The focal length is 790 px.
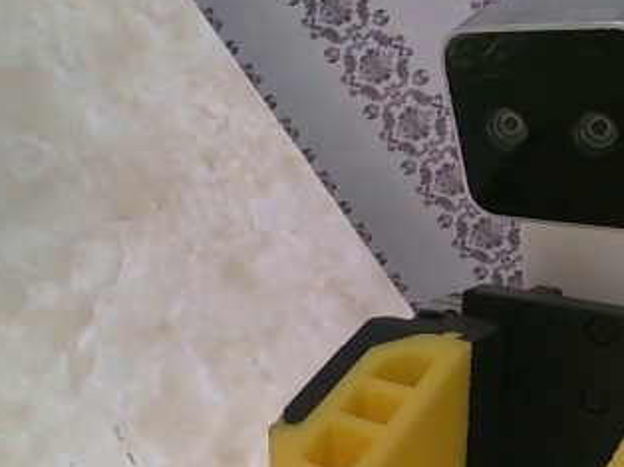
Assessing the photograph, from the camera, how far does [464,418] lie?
15.3 cm

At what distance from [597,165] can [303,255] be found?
0.456 metres

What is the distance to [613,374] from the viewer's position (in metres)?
0.156

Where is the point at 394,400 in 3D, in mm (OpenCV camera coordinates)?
(15, 31, 142)

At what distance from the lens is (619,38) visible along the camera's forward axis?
5.20 inches

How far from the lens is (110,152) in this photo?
0.501 metres

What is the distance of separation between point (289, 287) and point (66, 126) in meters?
0.185

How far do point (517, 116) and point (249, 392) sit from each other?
0.364 m

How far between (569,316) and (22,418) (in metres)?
0.290

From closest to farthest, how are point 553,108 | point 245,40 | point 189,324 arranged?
point 553,108
point 189,324
point 245,40

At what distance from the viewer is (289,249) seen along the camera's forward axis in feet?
1.933

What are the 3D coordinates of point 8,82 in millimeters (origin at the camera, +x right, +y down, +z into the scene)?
(-171, -85, 467)

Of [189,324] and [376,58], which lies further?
[376,58]

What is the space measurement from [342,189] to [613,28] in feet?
1.990

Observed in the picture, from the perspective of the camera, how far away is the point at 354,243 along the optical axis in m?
0.661

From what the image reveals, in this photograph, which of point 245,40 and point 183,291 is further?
point 245,40

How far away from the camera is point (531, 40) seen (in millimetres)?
142

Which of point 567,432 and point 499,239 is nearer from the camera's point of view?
point 567,432

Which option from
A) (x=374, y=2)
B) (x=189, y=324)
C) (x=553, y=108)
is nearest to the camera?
(x=553, y=108)

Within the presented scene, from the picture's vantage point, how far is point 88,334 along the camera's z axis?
420 millimetres

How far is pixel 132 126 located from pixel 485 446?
1.344 ft

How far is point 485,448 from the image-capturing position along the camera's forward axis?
0.540ft

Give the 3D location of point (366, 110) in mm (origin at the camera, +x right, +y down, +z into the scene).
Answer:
(50, -110, 704)
